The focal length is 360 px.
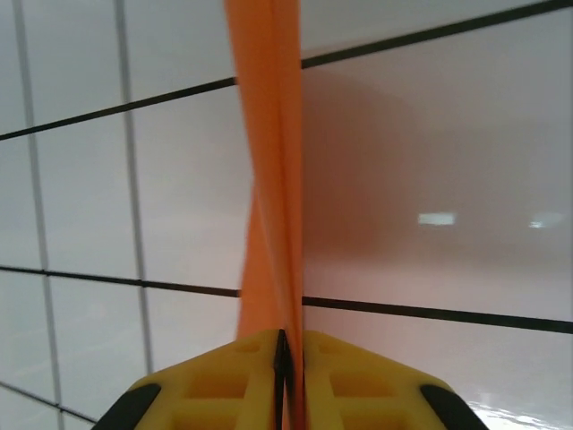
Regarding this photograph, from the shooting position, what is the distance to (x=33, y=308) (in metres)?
0.263

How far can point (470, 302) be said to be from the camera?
125 mm

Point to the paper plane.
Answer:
(269, 179)

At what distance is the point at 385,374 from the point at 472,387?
0.271ft

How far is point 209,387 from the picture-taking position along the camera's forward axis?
71 mm

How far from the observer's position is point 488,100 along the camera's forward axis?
0.384ft

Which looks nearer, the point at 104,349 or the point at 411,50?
the point at 411,50

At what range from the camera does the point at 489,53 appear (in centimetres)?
11.6

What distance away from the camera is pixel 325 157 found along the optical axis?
0.477ft

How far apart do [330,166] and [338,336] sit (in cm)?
7.2

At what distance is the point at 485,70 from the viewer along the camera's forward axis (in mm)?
117

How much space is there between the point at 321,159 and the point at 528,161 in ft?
0.236

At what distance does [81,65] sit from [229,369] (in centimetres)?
21.9

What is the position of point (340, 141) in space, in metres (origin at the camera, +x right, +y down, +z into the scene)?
(0.022, -0.030, 0.142)

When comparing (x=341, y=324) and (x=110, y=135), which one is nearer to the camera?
(x=341, y=324)

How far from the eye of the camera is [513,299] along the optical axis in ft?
0.389

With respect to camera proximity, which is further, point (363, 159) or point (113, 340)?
point (113, 340)

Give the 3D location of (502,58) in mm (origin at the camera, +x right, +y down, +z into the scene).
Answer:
(71, -52, 114)
